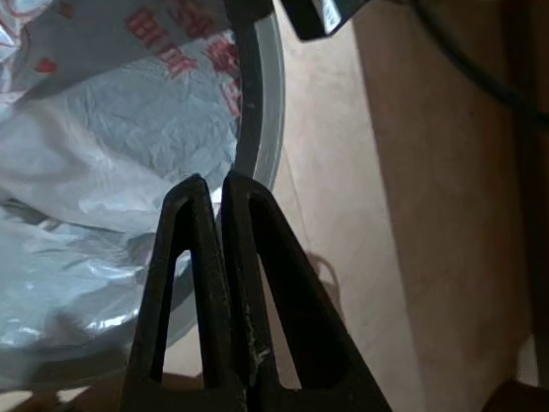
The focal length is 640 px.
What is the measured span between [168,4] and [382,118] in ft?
2.003

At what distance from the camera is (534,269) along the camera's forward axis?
4.209 ft

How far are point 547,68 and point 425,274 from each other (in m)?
0.379

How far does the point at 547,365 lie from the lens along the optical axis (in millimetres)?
1355

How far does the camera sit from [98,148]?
1.248ft

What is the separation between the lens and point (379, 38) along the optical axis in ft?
2.970

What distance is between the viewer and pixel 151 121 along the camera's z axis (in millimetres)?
377

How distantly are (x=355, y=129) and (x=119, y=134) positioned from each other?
0.551m

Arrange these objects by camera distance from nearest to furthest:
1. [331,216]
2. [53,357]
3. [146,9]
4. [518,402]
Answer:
[53,357] → [146,9] → [331,216] → [518,402]

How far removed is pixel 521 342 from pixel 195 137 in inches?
44.13

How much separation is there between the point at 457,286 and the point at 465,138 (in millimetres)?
244

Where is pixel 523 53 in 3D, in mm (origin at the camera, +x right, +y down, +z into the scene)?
(390, -244, 1123)

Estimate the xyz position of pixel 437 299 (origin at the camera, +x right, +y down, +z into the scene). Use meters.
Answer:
(0.257, 0.153, 1.101)

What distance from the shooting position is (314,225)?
85.3 cm

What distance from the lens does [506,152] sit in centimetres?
119.6

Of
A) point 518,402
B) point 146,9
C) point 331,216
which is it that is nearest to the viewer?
point 146,9

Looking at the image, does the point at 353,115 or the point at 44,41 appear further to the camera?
the point at 353,115

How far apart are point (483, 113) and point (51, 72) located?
2.903 ft

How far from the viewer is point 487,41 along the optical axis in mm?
1112

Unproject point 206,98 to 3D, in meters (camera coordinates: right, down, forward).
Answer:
(-0.040, -0.062, 0.370)

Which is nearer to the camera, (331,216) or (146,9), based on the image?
(146,9)

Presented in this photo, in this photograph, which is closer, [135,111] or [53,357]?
[53,357]

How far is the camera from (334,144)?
863 mm
